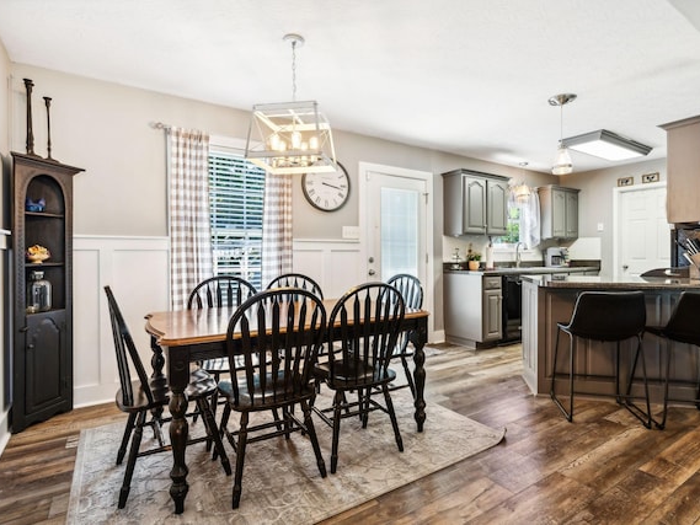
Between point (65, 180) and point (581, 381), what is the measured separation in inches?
158

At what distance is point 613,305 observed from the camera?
2.52 metres

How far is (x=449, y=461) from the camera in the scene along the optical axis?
214 centimetres

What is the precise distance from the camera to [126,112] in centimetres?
323

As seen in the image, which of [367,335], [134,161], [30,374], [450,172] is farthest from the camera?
[450,172]

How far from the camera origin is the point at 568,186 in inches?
257

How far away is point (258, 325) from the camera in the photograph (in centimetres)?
182

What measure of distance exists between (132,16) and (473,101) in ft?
8.55

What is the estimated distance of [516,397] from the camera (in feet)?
10.2

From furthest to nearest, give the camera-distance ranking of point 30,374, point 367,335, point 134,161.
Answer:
point 134,161, point 30,374, point 367,335

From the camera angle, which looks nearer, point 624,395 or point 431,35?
point 431,35

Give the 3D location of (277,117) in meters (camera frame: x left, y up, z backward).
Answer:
(0.44, 0.88, -2.47)

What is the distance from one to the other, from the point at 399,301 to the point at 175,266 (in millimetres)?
2035

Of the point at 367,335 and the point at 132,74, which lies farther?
the point at 132,74

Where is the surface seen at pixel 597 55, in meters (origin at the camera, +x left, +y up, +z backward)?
(-1.67, 1.39, -2.69)

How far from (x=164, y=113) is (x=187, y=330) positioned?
222cm

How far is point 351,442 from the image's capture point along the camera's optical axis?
2397 mm

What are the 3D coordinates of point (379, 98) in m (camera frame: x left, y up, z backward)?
(-0.26, 1.41, -3.50)

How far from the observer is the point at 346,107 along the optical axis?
369 centimetres

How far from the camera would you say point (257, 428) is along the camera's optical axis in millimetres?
2036

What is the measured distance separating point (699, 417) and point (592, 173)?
14.9ft

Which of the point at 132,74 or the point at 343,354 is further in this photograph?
the point at 132,74

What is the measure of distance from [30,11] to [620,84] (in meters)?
4.01
